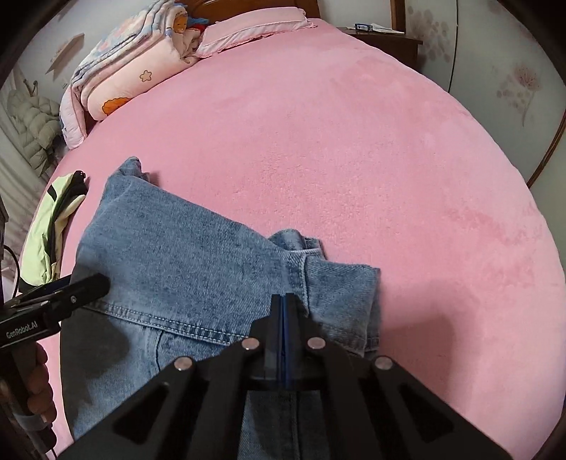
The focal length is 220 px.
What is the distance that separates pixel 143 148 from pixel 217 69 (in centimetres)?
42.0

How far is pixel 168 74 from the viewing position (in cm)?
65.0

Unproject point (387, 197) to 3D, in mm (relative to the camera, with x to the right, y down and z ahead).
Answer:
(88, -40, 167)

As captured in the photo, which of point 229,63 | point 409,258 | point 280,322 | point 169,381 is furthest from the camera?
point 229,63

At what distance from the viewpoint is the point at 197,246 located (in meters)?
0.140

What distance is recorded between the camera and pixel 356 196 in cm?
17.4

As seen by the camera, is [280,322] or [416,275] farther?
[416,275]

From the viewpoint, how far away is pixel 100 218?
15.8 centimetres

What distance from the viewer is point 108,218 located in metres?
0.154

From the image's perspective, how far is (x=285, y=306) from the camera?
0.106 m

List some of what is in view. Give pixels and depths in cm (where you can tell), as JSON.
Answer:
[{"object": "pink bed", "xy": [354, 141], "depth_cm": 20.7}, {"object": "rolled pink flowery quilt", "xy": [124, 78]}, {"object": "flat pink pillow", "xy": [254, 26]}]

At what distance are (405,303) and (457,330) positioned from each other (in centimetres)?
4.8

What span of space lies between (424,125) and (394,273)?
0.210 metres

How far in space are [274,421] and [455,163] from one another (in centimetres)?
27.2

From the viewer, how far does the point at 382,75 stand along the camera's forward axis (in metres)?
0.286

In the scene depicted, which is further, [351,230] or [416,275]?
[351,230]

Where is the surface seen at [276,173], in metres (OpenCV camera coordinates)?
(-0.007, -0.070, 0.207)

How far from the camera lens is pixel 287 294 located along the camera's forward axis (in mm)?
117
